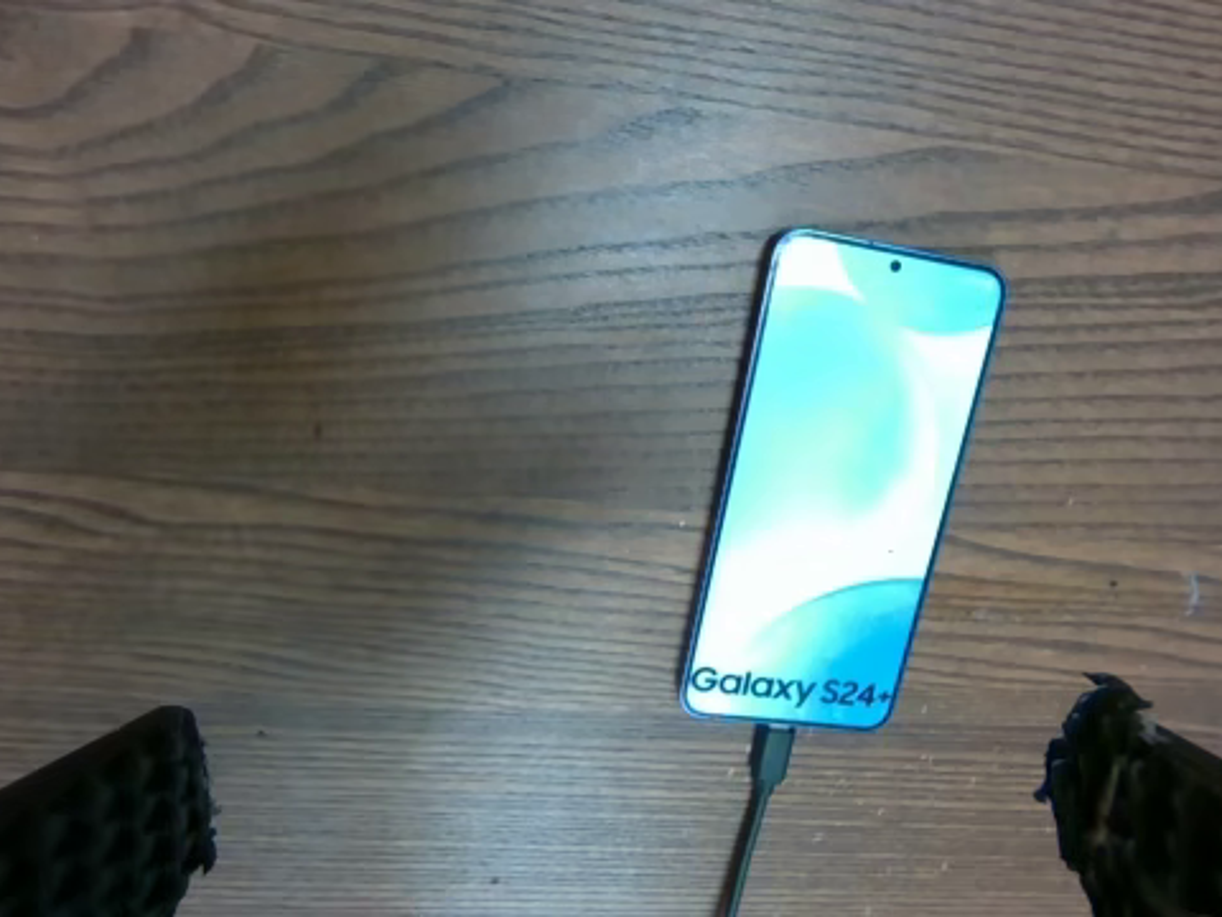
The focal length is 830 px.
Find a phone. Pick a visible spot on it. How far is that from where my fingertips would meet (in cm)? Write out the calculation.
Where the fingertips would meet: pixel (602, 753), depth ≈ 9.5 cm
Phone: pixel (877, 317), depth ≈ 24.7 cm
Ahead = object depth - fingertip depth = 24.7 - 9.5 = 15.2 cm
Right of the fingertips ≈ 8.1 cm
Down from the fingertips ≈ -7.7 cm
Total distance = √(ahead² + right² + down²) = √(15.2² + 8.1² + (-7.7)²) = 18.9 cm
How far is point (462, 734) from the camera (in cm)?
27.2
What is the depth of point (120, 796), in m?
0.077
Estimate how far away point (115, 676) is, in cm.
25.2
